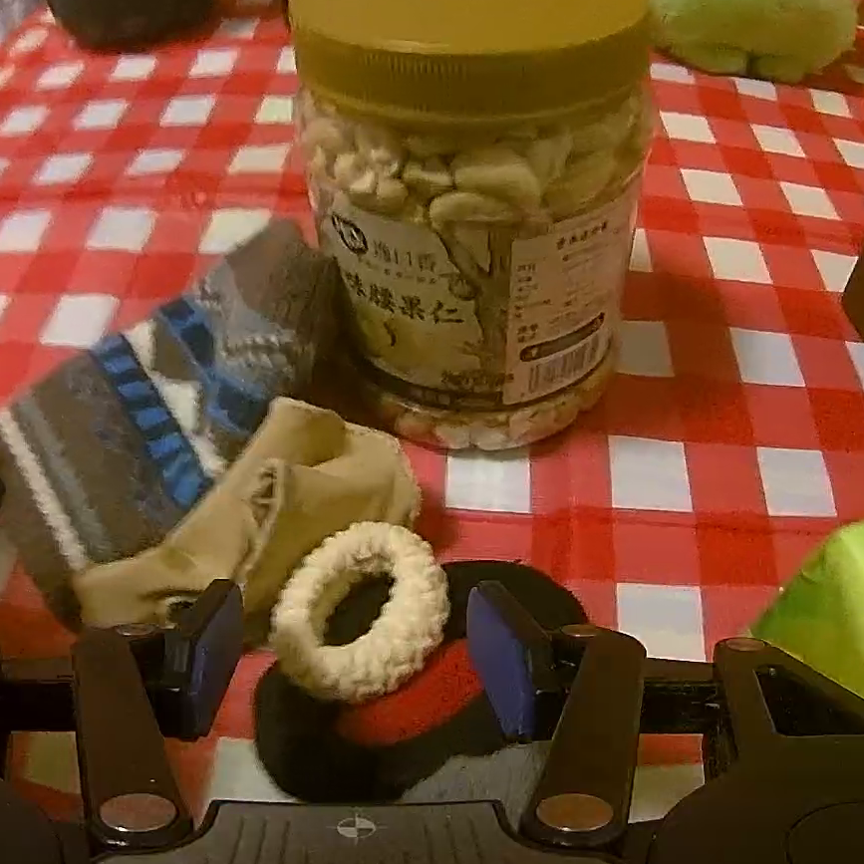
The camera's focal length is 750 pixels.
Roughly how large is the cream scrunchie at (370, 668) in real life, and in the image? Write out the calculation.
Physical size: about 4.8 cm
Edges: (304, 689), (421, 539)
Size in the image = sqrt((421 - 304)^2 + (689 - 539)^2) = 190 px
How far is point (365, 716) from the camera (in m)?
0.17
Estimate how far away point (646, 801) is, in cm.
16.3
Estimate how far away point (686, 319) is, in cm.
26.4
